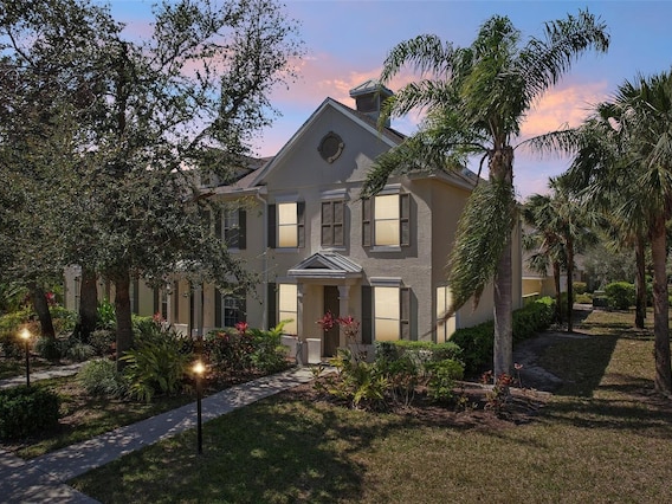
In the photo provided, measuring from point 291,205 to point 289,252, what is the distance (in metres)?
1.78

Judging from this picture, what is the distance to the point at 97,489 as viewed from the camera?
23.7ft

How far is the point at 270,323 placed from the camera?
17.2m

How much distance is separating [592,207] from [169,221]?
11.0 m

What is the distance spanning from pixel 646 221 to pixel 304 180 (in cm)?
1053

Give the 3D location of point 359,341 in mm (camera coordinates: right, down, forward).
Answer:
(778, 3027, 15366)

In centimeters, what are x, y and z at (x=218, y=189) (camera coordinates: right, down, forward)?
(-503, -265, 1932)

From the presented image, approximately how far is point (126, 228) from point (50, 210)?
1569 mm

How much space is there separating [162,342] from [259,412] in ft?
16.2

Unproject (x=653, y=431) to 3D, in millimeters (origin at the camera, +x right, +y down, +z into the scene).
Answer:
(6546, 3695, 9397)

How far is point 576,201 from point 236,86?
419 inches

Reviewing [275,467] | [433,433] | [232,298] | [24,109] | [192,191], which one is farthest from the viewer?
[232,298]

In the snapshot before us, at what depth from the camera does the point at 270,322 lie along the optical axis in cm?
1720

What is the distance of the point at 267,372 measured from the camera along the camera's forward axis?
48.6 ft

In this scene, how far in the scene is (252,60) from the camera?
14.3m

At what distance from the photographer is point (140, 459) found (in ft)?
27.4

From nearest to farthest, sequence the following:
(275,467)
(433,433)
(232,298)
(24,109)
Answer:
1. (275,467)
2. (433,433)
3. (24,109)
4. (232,298)

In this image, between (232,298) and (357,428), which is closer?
(357,428)

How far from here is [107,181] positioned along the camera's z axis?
33.6ft

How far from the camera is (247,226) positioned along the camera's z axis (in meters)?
18.2

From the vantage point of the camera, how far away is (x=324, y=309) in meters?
16.7

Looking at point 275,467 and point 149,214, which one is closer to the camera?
point 275,467

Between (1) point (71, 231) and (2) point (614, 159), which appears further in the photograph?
(2) point (614, 159)
